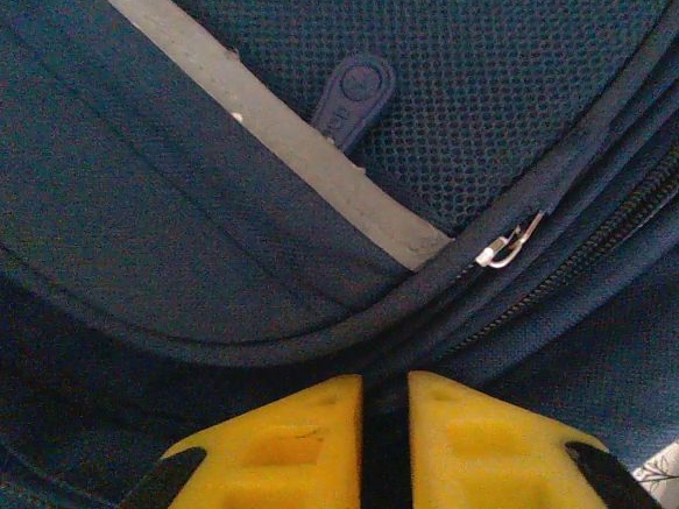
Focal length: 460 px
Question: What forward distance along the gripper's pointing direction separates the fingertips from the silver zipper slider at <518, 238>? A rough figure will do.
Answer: 1 cm.

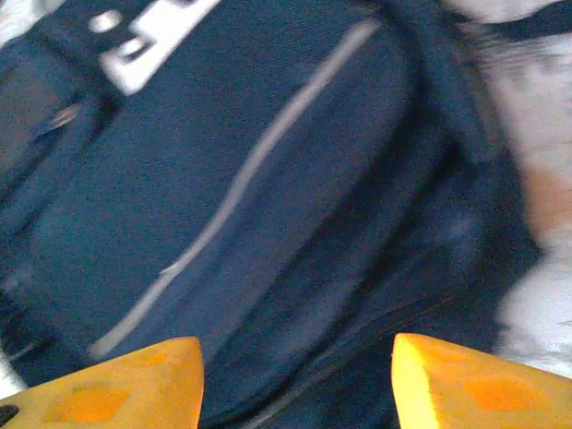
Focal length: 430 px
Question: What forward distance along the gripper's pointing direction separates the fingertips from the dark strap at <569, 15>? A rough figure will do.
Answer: 22 cm.

